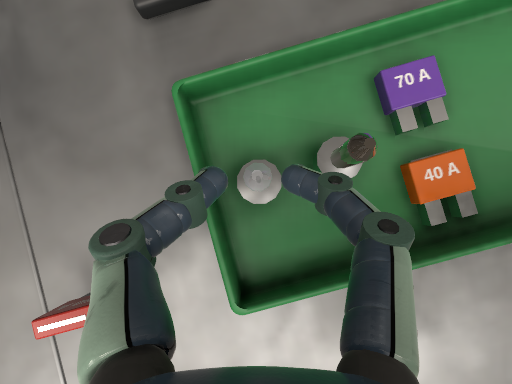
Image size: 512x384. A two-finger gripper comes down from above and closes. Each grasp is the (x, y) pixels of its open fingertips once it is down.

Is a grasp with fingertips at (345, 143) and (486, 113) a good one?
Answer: Yes

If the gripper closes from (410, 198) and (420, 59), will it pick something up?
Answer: No

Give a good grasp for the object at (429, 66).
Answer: [[361, 113], [456, 85]]

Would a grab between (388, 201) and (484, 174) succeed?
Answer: Yes

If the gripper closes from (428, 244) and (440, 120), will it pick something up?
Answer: No

